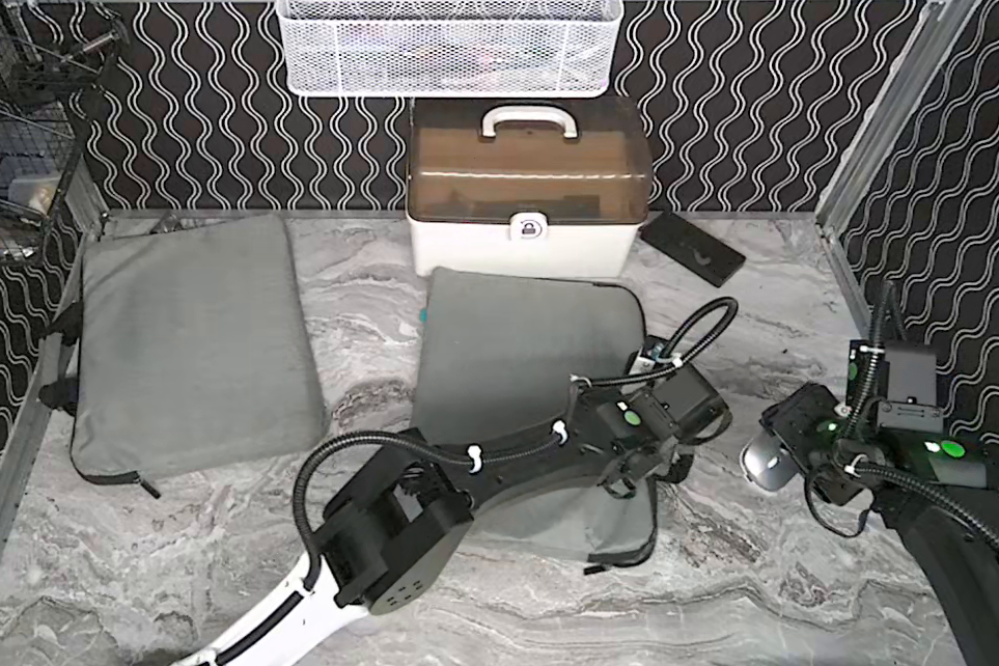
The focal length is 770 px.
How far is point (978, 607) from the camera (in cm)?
48.3
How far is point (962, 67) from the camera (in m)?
0.99
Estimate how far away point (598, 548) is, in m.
0.87
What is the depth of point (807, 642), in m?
0.83
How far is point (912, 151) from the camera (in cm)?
107.7
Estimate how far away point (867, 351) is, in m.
0.63
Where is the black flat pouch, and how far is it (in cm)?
(696, 252), 115.5 cm
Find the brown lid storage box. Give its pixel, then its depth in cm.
(518, 186), 98.2 cm
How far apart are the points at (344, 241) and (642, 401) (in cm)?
58.9
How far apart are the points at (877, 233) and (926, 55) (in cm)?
26.6
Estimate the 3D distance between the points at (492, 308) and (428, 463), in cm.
47.5
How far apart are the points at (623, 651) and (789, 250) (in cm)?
67.8
